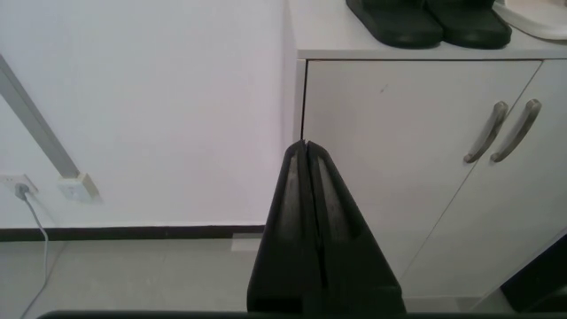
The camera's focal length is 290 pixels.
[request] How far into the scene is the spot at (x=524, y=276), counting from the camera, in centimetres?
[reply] 70.3 cm
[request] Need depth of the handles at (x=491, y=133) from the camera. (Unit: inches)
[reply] 12.3 in
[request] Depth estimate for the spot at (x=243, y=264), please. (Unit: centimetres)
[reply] 81.7 cm
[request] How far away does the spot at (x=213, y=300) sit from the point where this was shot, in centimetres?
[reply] 75.1 cm
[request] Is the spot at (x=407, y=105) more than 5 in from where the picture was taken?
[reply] Yep
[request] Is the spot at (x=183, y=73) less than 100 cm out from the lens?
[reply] Yep
